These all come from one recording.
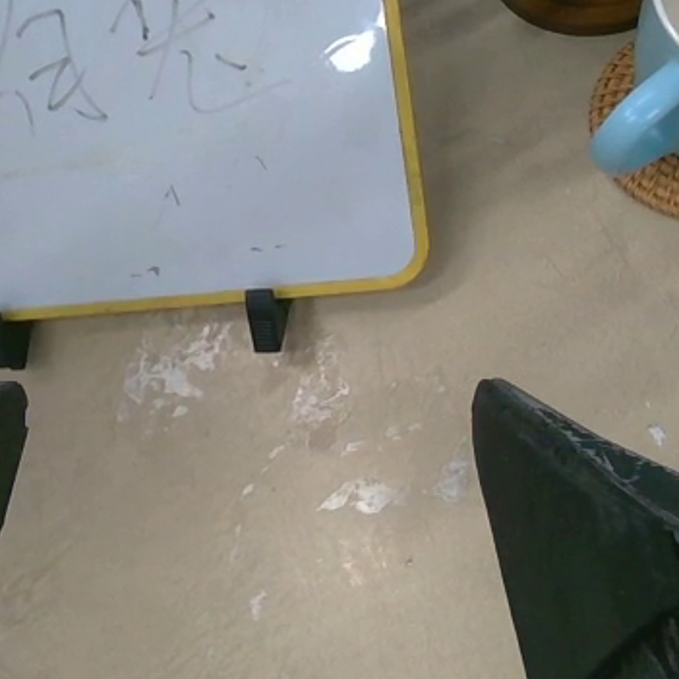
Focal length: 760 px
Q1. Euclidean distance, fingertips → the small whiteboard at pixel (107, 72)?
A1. 9.1 inches

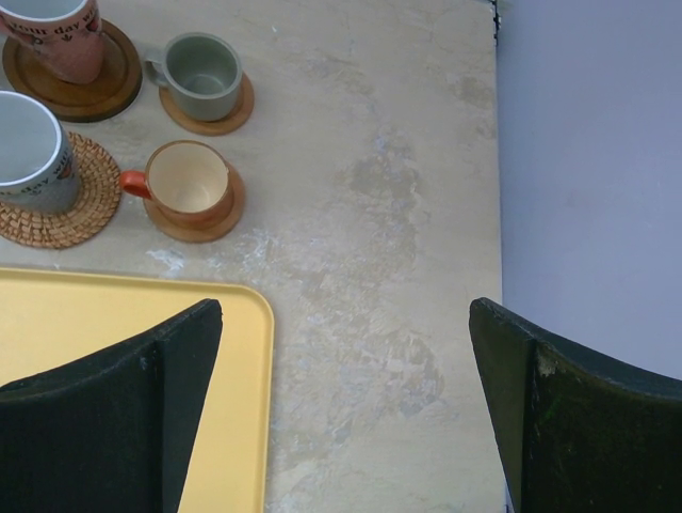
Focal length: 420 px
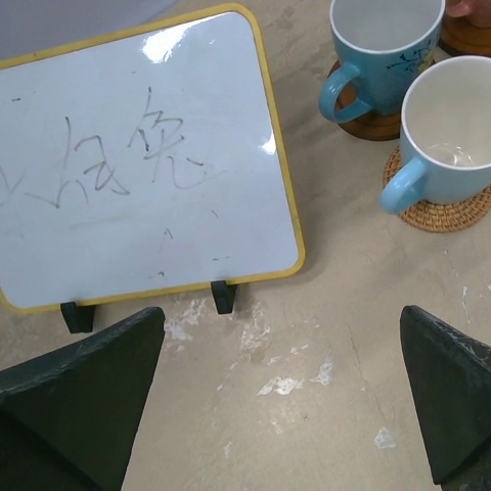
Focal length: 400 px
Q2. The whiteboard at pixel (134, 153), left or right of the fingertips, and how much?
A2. left: 5.0 inches

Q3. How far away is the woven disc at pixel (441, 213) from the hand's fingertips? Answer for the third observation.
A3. 9.7 inches

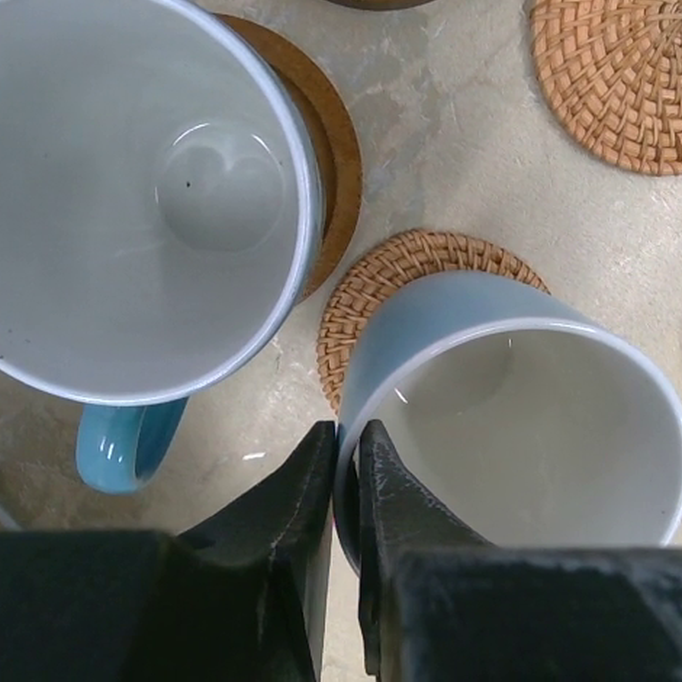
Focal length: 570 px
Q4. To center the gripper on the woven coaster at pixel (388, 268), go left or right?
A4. right

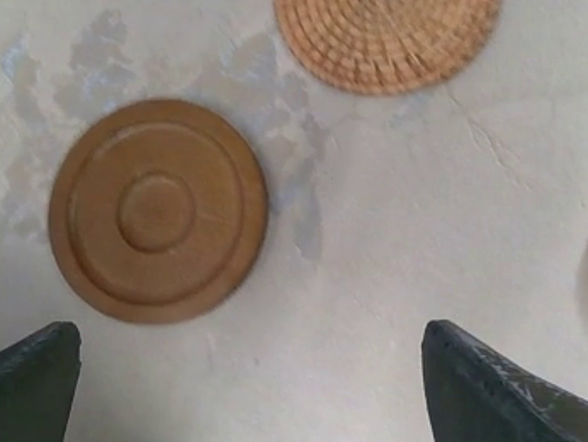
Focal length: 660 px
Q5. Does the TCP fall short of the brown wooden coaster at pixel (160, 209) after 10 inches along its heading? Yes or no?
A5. no

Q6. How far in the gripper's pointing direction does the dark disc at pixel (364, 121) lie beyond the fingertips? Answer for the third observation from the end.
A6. 10.4 inches

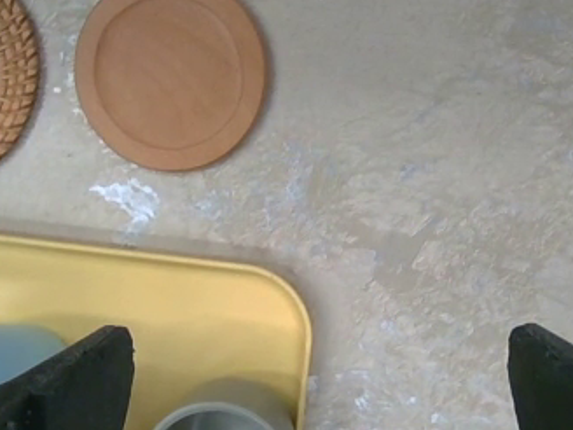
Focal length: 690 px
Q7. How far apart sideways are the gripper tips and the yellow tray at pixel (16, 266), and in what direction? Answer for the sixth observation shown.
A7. left: 5.9 inches

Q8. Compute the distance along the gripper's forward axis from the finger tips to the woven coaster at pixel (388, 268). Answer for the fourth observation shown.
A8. 3.4 inches

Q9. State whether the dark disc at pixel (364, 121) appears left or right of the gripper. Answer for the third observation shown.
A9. right

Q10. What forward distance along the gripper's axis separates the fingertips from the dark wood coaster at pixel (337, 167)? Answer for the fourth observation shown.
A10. 4.0 inches

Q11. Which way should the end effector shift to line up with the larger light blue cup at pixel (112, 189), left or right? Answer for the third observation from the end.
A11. left

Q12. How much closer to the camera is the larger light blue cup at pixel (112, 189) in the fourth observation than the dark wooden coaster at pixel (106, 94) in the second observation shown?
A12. 8.3 inches

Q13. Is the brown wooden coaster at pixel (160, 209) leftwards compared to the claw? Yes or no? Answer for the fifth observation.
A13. yes

